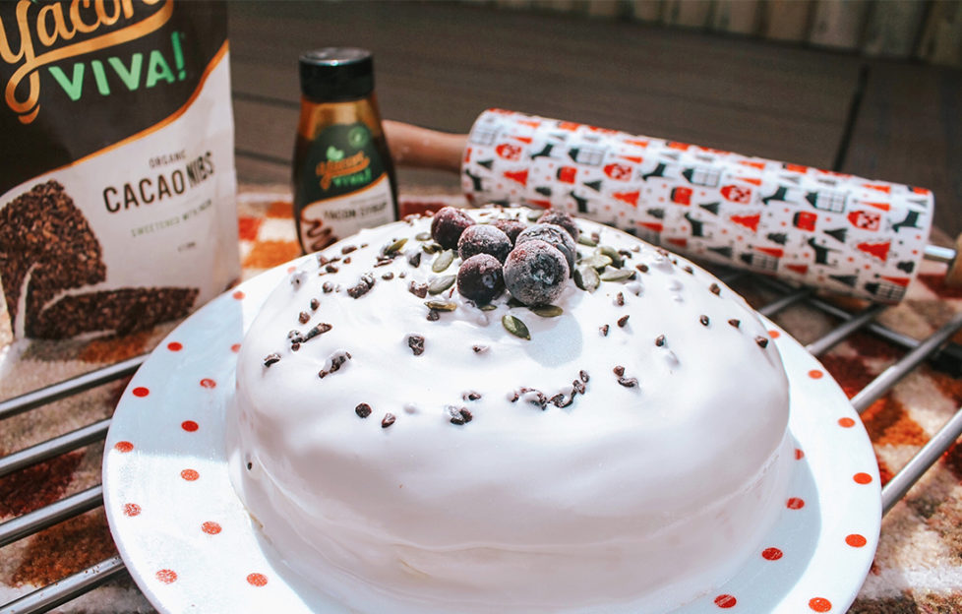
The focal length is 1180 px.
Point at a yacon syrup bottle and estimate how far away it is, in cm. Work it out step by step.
Pixel: (340, 150)
Endpoints: (338, 47), (340, 238)
Apparent size = sqrt((340 - 338)^2 + (238 - 47)^2) = 191 px
Actual size: about 9.4 cm
Distance from the camera = focal length * actual size / apparent size = 1180 * 9.4 / 191 = 58.1 cm
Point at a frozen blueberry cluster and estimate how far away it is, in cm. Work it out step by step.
Pixel: (510, 256)
Endpoints: (433, 238), (572, 264)
Apparent size = sqrt((572 - 433)^2 + (264 - 238)^2) = 141 px
Actual size: about 5.0 cm
Distance from the camera = focal length * actual size / apparent size = 1180 * 5.0 / 141 = 41.8 cm
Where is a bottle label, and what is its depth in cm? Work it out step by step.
Pixel: (341, 187)
Endpoints: (323, 248), (360, 123)
Apparent size = sqrt((360 - 323)^2 + (248 - 123)^2) = 130 px
Actual size: about 6.5 cm
Distance from the camera = focal length * actual size / apparent size = 1180 * 6.5 / 130 = 59.0 cm
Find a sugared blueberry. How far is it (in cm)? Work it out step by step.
Pixel: (536, 273)
Endpoints: (532, 306), (538, 239)
Apparent size = sqrt((538 - 532)^2 + (306 - 239)^2) = 67 px
Actual size: about 2.3 cm
Distance from the camera = focal length * actual size / apparent size = 1180 * 2.3 / 67 = 40.5 cm
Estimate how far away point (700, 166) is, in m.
0.60
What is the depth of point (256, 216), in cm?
66.7
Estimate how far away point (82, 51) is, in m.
0.50
